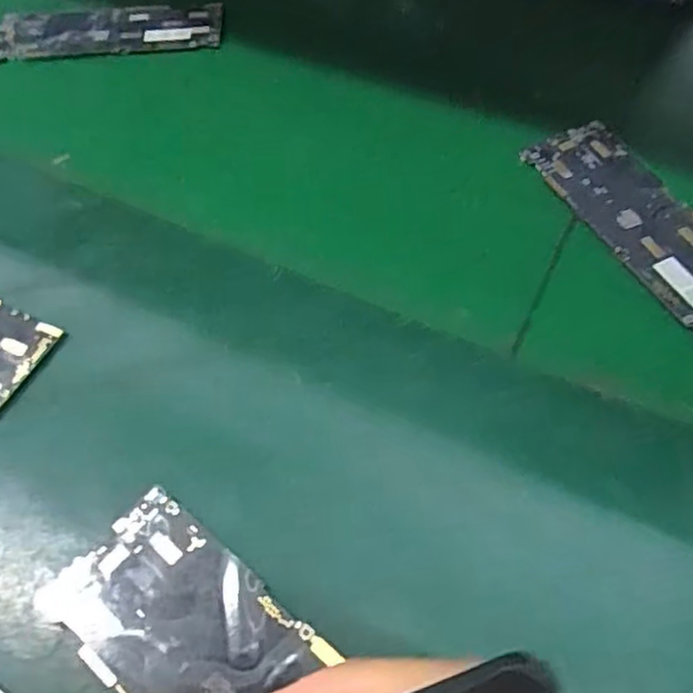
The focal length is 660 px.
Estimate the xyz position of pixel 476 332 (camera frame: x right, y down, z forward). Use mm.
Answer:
(48, -5, 240)

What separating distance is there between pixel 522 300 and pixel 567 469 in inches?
2.94

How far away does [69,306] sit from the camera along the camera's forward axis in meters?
0.259

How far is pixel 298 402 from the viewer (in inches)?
9.14

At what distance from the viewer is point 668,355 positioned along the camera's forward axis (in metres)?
0.231

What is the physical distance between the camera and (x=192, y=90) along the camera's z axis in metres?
0.364

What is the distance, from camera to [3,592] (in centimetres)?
20.6

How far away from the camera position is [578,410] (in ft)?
0.704

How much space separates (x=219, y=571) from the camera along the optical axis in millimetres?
201

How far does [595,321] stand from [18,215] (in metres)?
0.242

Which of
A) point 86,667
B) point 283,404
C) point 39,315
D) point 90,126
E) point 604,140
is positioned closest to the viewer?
point 86,667

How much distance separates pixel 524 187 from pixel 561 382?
108 mm

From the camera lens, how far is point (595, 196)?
28.0 centimetres

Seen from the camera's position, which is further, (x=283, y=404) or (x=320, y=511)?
(x=283, y=404)

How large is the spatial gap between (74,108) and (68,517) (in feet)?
0.806

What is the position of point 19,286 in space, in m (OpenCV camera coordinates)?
(-0.127, -0.024, 0.265)

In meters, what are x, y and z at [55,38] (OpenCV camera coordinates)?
(-0.159, -0.169, 0.365)

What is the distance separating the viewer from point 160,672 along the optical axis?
18.9 cm

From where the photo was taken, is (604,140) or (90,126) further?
(90,126)

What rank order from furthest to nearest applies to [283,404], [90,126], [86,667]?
[90,126] > [283,404] > [86,667]

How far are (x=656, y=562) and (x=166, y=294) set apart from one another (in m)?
0.195

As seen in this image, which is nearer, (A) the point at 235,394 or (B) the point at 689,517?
(B) the point at 689,517
